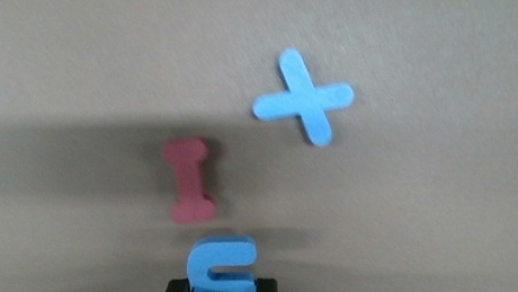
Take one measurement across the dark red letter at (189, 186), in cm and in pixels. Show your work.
True span ≈ 3.2 cm
Edge pixels: (184, 139), (194, 222)
Apparent span = √((194 - 184)² + (222 - 139)²) = 84 px
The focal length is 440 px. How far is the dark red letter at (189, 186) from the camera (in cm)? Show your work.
Depth = focal length × true span / apparent span = 440 × 3.2 / 84 = 16.8 cm
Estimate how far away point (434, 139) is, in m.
0.171
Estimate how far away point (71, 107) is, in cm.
16.8
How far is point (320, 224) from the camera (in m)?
0.173
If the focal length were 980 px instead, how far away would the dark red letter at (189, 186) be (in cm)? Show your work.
Depth = focal length × true span / apparent span = 980 × 3.2 / 84 = 37.3 cm
